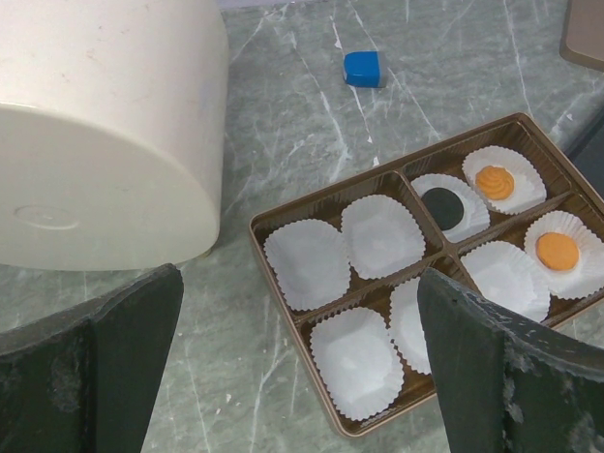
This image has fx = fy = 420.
If the picture were rotated 90 degrees clockwise, would the black round cookie located at [443, 203] appear above or below the orange round cookie located at [557, 250]? above
To push the orange round cookie located at [557, 250] toward the black round cookie located at [443, 203], should I put my hand on the right or left side of the orange round cookie located at [557, 250], as seen from the camera? right
